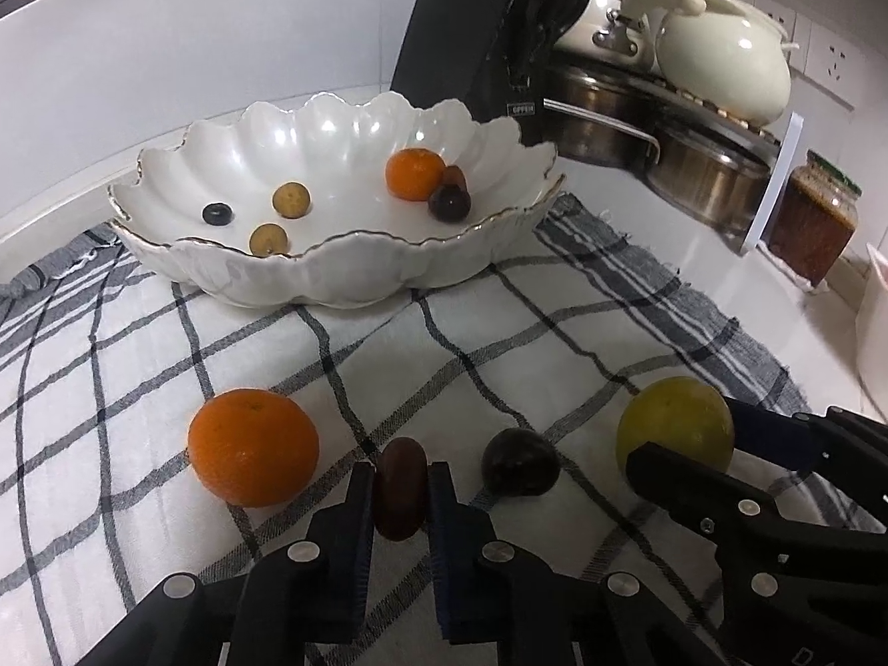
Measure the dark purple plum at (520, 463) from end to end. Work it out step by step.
True size ≈ 2.5 cm
Edges: (520, 428), (520, 495)
Size in pixels = 495 − 428 = 67 px
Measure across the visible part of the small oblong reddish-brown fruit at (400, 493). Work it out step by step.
True size ≈ 3.2 cm
Edges: (400, 437), (400, 540)
Size in pixels = 540 − 437 = 103 px
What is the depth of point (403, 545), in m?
0.137
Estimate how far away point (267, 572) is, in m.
0.067
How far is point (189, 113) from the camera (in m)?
0.296
